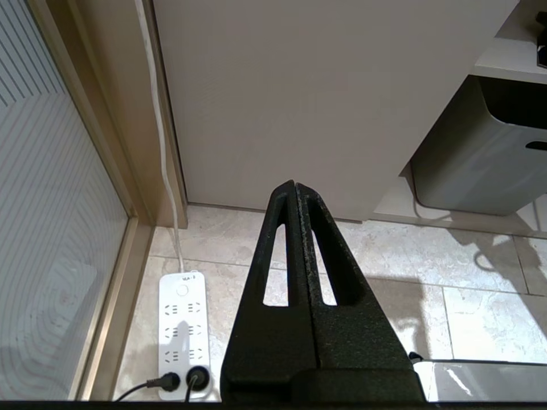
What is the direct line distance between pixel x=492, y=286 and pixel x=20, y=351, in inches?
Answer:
about 34.3 inches
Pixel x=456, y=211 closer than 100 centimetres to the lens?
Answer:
yes
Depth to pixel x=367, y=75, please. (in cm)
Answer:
about 49.7 centimetres
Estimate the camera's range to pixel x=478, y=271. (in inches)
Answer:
about 33.1 inches
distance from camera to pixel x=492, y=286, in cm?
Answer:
about 82.6 centimetres
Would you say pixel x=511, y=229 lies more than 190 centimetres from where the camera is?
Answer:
no
